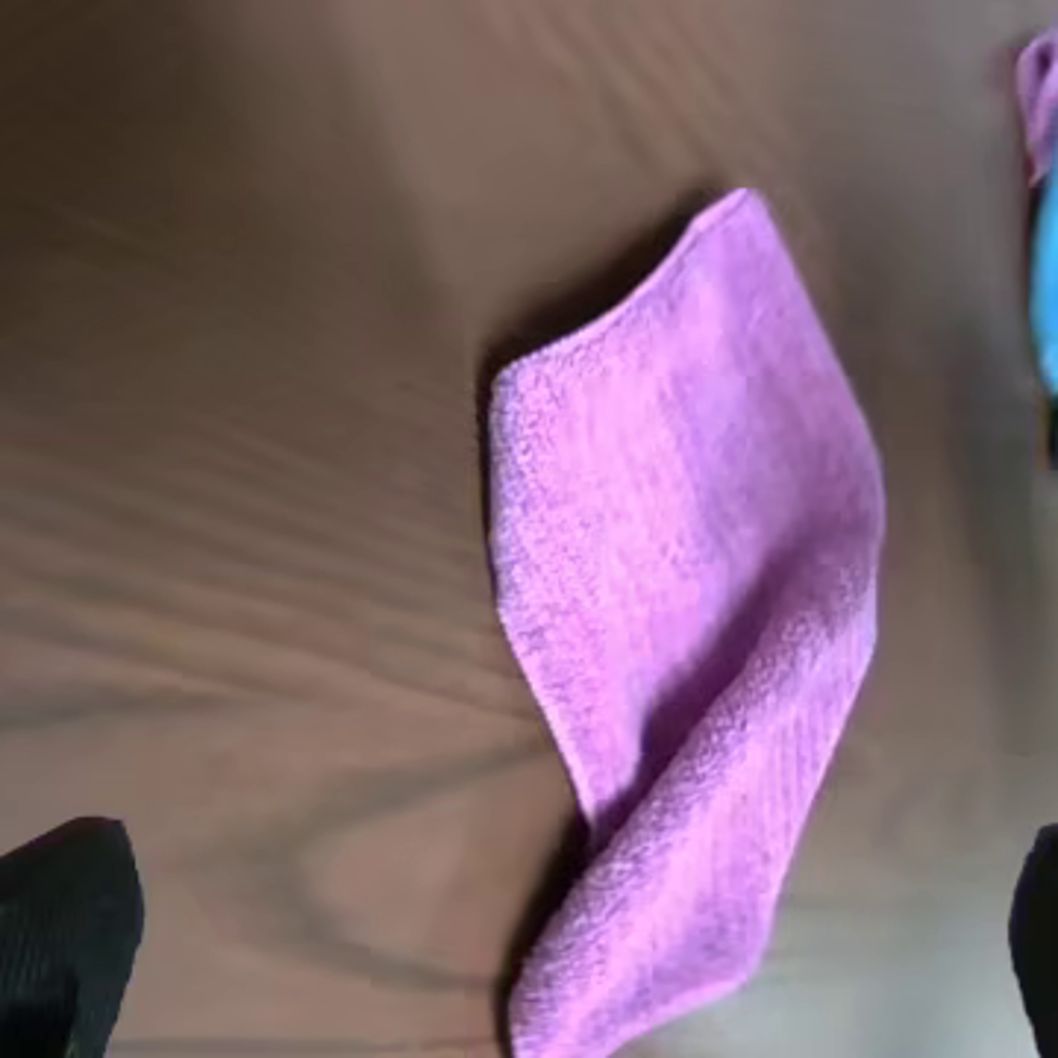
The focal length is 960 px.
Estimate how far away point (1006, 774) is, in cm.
57.4
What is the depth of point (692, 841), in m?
0.29
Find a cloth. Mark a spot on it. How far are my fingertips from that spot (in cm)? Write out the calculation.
Where the fingertips would meet: pixel (556, 869), depth ≈ 9.5 cm
Cloth: pixel (686, 456), depth ≈ 30.2 cm
Forward = object depth − fingertip depth = 30.2 − 9.5 = 20.7 cm
Right of the fingertips ≈ 3.9 cm
Down from the fingertips ≈ -5.7 cm
Distance = √(forward² + right² + down²) = √(20.7² + 3.9² + (-5.7)²) = 21.8 cm
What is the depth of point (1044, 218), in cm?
55.2
